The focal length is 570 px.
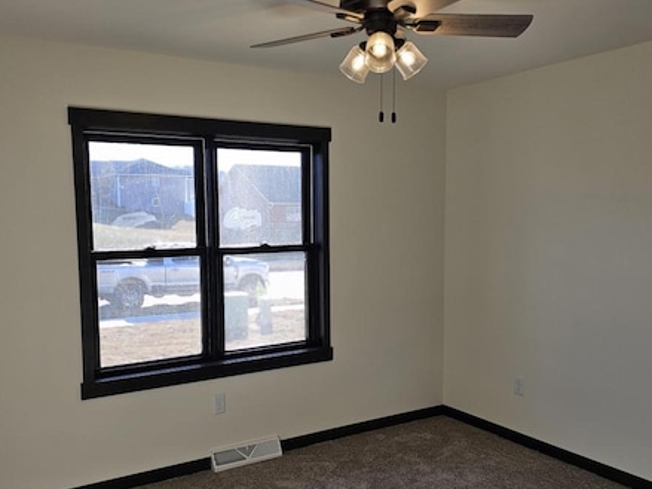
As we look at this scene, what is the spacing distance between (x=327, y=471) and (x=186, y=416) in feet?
2.98

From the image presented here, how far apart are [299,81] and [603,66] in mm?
1794

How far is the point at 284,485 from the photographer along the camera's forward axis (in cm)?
324

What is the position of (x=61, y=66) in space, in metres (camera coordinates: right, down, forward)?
(-1.37, -0.92, 2.99)

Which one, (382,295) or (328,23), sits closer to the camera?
(328,23)

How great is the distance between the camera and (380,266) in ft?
13.4

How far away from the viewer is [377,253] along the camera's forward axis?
161 inches

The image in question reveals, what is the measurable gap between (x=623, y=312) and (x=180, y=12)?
9.15 ft

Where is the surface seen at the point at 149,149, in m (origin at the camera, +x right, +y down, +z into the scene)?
(-1.03, -0.55, 3.36)

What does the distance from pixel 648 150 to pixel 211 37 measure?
2.38m

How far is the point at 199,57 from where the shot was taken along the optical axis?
3316 millimetres

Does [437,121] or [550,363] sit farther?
[437,121]

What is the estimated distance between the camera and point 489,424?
4049 mm

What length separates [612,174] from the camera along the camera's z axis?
3263 millimetres

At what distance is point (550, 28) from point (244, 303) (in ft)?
7.74

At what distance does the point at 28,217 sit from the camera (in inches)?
116

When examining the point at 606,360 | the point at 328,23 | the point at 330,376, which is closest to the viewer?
the point at 328,23

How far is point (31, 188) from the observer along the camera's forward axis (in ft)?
9.66

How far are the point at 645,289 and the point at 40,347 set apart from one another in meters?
3.24

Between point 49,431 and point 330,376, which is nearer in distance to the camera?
point 49,431

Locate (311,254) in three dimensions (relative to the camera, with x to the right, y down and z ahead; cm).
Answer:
(-10, 7, 394)

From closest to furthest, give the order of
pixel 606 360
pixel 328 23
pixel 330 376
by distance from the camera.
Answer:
1. pixel 328 23
2. pixel 606 360
3. pixel 330 376

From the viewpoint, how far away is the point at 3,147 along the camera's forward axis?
9.43ft
